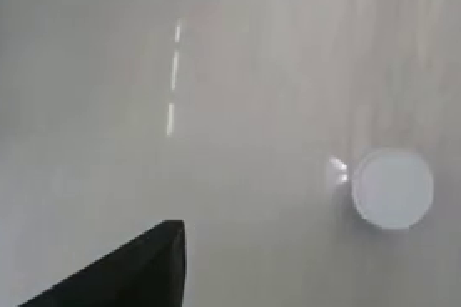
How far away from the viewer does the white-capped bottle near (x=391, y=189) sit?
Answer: Looks like 19.0 centimeters.
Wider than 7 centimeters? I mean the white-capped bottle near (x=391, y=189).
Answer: Nope.
